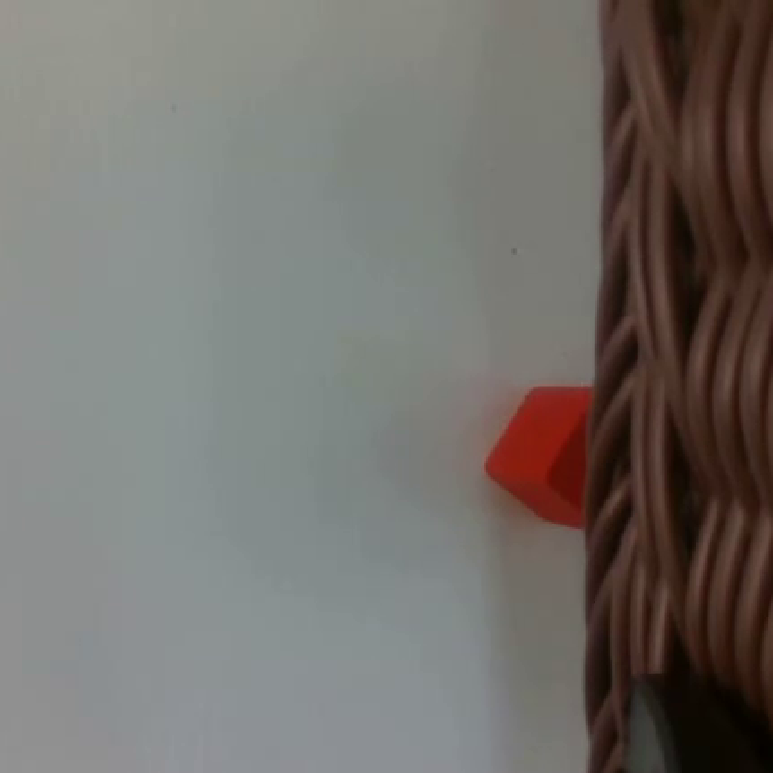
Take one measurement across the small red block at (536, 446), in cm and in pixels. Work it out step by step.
Actual span ~ 3.6 cm
Edge pixels: (533, 512), (540, 387)
Span in pixels = sqrt((540 - 533)**2 + (512 - 387)**2) = 125 px
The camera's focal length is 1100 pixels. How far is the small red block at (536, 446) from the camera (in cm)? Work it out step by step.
Distance from the camera = focal length * actual span / span in pixels = 1100 * 3.6 / 125 = 31.7 cm
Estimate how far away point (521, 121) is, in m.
0.319
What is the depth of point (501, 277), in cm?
31.8
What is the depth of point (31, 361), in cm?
26.8
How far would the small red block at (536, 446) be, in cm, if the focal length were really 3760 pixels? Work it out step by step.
Distance from the camera = focal length * actual span / span in pixels = 3760 * 3.6 / 125 = 108.3 cm
